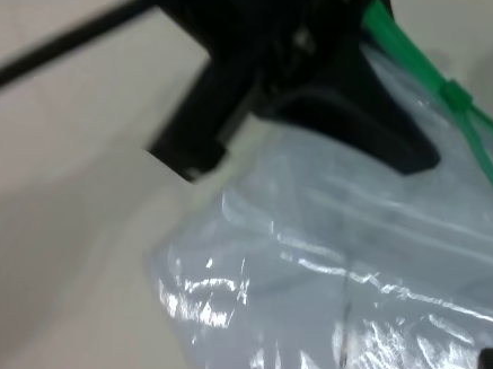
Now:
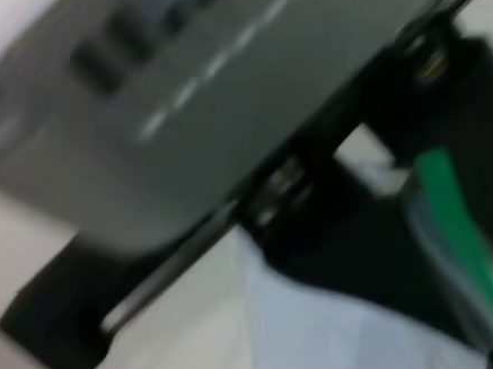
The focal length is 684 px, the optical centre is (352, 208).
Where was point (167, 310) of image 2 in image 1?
[123, 269]
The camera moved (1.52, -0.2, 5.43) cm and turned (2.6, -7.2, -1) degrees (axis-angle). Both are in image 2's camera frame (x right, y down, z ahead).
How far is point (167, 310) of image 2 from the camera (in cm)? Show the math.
Same point in image 1: (123, 269)
Lens distortion: small
Corrected for the turn = (123, 269) rotated by (-2.6, 7.2, 1) degrees = (213, 295)
Shift in x = 213 - 167 = 46 px
Pixels from centre = 213 - 352 = -139 px
Depth = (focal length · move right - pixels from centre · move ahead) / shift = (684 · 1.52 - (-139) · 5.43) / 46 = (1039.68 - (-754.77)) / 46 = 1794.45 / 46 = 39.0 cm
